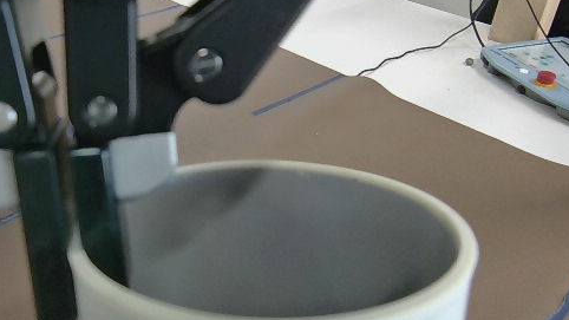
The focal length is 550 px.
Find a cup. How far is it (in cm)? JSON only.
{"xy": [292, 306], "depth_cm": 16.5}
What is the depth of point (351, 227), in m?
0.152
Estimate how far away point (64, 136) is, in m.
0.119
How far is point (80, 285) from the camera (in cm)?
11.1
